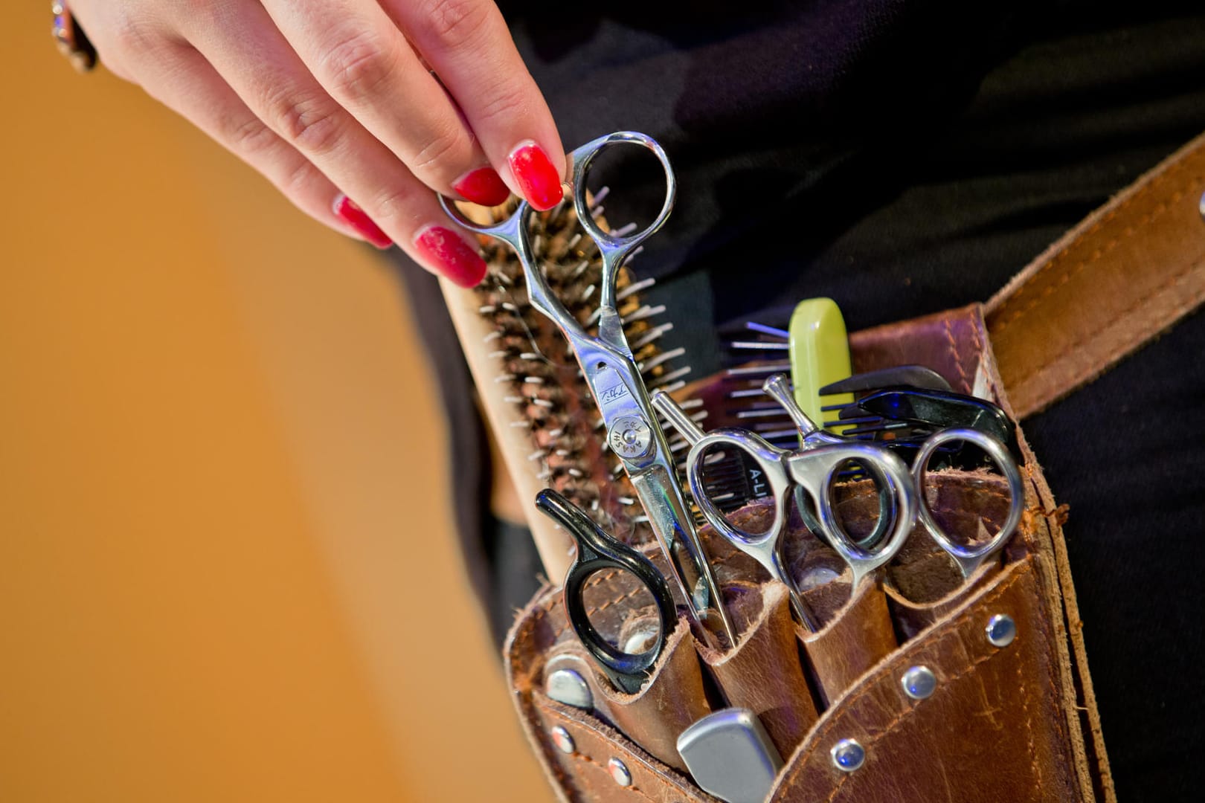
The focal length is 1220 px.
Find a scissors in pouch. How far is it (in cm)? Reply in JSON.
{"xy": [621, 377], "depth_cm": 35.0}
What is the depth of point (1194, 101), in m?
0.382
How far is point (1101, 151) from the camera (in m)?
0.386
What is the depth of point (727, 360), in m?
0.424
